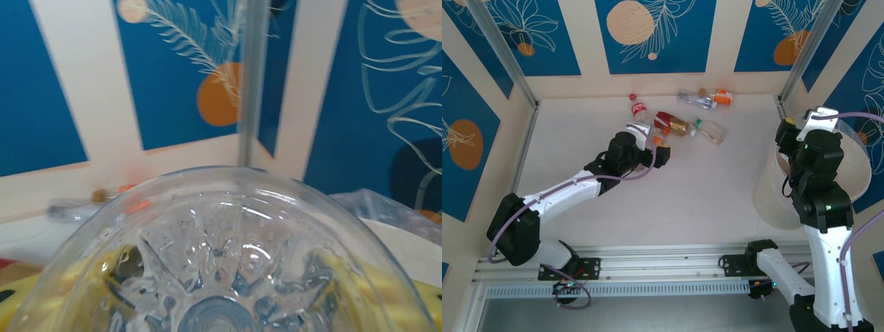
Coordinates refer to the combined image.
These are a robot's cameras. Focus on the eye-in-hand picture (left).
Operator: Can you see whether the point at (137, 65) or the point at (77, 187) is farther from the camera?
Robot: the point at (77, 187)
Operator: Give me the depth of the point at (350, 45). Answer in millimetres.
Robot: 357 mm
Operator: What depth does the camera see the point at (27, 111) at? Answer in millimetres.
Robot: 528 mm
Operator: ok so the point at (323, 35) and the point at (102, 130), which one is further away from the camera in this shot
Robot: the point at (102, 130)
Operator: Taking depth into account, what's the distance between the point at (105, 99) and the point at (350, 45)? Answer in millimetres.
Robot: 462 mm
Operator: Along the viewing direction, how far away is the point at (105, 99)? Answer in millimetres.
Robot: 565 mm
